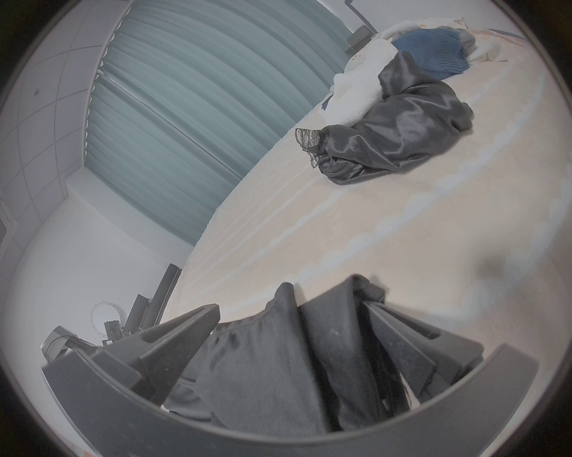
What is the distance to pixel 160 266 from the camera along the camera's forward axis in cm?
189.1

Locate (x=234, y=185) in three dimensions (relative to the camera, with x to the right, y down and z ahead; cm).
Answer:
(-56.6, -47.7, 163.2)

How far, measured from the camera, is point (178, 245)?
2.174m

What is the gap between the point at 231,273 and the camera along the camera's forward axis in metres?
0.295

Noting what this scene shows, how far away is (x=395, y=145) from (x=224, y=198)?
185.1 cm

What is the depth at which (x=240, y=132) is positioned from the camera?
1.249 m

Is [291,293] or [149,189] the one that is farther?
[149,189]

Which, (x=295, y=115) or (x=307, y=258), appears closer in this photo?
(x=307, y=258)

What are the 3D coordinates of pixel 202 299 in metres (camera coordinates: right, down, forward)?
(-0.219, 0.184, 0.354)

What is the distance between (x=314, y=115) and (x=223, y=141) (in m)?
1.009

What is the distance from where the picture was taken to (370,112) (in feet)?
0.469

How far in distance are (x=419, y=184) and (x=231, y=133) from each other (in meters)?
1.548

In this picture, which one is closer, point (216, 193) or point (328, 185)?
point (328, 185)

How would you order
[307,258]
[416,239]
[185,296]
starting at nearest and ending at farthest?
[416,239] < [307,258] < [185,296]

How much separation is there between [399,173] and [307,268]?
133 millimetres

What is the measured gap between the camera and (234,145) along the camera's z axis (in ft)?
4.354

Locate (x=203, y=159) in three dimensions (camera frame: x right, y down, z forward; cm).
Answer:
(-84.9, -71.9, 140.3)

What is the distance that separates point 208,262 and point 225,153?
1270 millimetres

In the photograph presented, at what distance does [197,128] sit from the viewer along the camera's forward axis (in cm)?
118.2

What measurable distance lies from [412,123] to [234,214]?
614 mm

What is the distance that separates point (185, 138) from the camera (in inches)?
48.54

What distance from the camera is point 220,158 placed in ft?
4.619

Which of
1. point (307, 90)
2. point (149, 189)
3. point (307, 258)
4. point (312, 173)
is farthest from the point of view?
point (149, 189)
